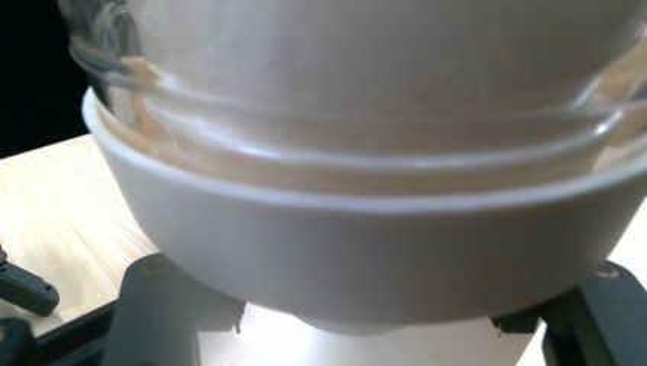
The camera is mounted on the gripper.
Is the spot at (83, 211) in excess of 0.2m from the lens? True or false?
true
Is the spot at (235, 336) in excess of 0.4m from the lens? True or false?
false
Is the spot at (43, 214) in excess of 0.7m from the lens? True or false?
false
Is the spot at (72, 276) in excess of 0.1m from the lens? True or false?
true
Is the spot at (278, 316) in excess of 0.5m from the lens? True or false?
false
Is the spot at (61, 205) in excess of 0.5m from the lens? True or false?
false
